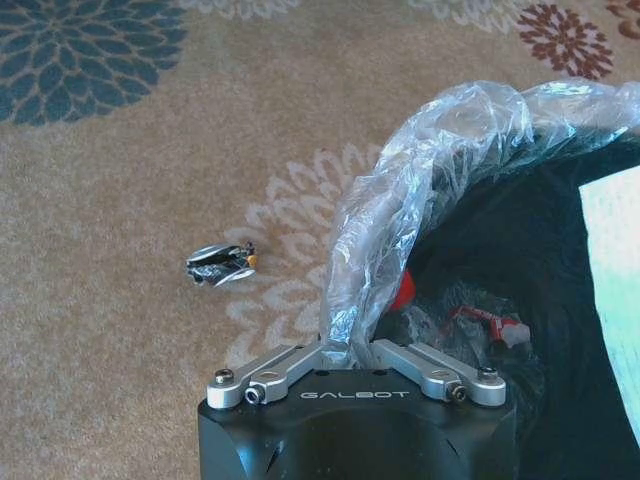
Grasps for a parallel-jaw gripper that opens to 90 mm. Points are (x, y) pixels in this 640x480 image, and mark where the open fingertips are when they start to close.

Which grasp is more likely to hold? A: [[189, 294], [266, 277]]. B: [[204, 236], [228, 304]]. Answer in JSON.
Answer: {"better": "B", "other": "slips"}

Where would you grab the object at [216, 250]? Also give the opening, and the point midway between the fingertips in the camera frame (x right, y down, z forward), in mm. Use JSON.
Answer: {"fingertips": [[183, 275], [260, 261]], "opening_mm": 88, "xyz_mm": [-115, 26, 456]}

